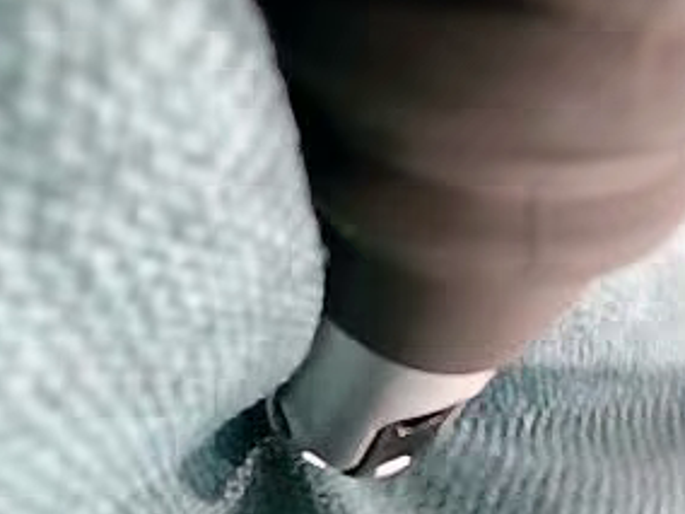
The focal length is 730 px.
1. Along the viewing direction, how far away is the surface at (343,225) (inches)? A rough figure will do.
3 in.
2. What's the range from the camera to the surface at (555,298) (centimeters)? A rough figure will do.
8 cm.
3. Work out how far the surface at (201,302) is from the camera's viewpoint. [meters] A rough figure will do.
0.06 m.
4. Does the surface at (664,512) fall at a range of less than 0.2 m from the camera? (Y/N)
Y.
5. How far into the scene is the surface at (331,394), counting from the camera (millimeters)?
80 mm.
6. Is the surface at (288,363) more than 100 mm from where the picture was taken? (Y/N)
N.
